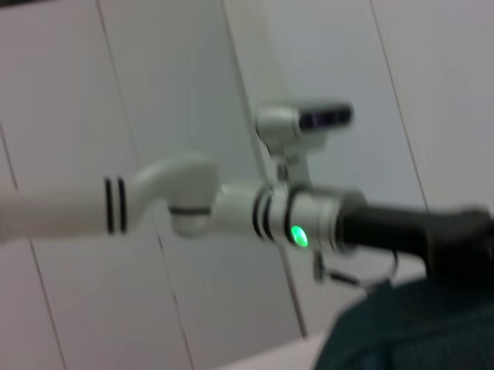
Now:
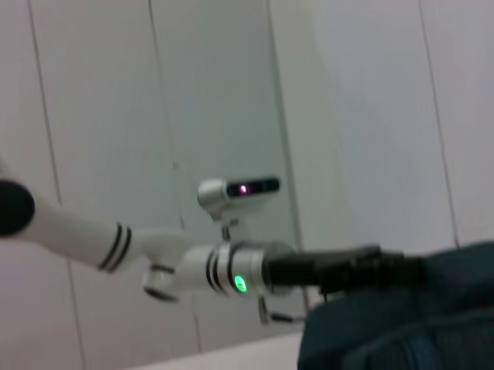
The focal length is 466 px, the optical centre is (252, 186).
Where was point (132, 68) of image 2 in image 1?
[82, 79]
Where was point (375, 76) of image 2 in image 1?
[329, 60]
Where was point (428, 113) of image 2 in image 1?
[385, 93]
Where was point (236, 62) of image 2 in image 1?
[191, 61]
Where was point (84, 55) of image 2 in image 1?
[29, 71]
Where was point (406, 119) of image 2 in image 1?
[365, 101]
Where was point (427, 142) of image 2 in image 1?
[388, 123]
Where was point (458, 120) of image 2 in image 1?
[416, 97]
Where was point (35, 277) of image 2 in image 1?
[6, 309]
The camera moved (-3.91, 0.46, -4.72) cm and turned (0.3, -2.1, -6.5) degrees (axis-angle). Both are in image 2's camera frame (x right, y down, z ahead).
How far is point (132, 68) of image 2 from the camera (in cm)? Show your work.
Same point in image 1: (82, 79)
Lens distortion: small
Corrected for the turn = (82, 79) rotated by (-0.3, 2.1, 6.5) degrees = (114, 65)
Parallax in x = 114 - 132 = -18 px
Pixels from centre = 114 - 252 = -138 px
Depth = (focal length × move right - pixels from centre × move ahead) / parallax = (466 × (-3.91) - (-138) × (-4.72)) / (-18) = (-1822.06 - 651.36) / (-18) = -2473.42 / (-18) = 137.4 cm
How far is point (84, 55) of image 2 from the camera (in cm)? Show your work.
Same point in image 1: (29, 71)
Lens distortion: small
Corrected for the turn = (29, 71) rotated by (-0.3, 2.1, 6.5) degrees = (64, 52)
Parallax in x = 64 - 84 = -20 px
Pixels from centre = 64 - 252 = -188 px
Depth = (focal length × move right - pixels from centre × move ahead) / parallax = (466 × (-3.91) - (-188) × (-4.72)) / (-20) = (-1822.06 - 887.36) / (-20) = -2709.42 / (-20) = 135.5 cm
